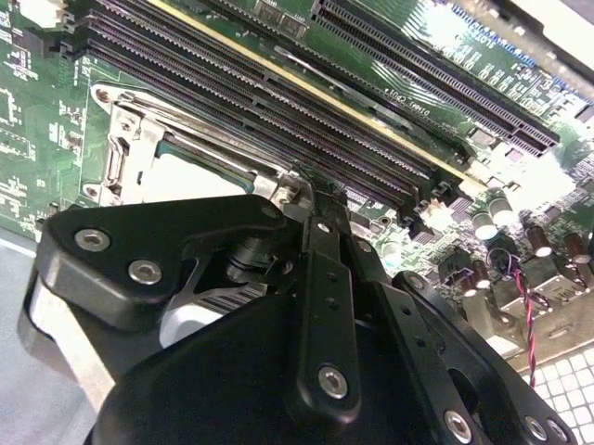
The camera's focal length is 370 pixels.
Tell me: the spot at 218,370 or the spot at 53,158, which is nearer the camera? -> spot at 218,370
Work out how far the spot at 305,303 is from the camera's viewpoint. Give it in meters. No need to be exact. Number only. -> 0.08
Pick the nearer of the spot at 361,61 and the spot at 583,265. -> spot at 361,61
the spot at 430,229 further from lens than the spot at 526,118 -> yep
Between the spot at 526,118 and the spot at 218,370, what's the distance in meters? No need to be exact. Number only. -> 0.12
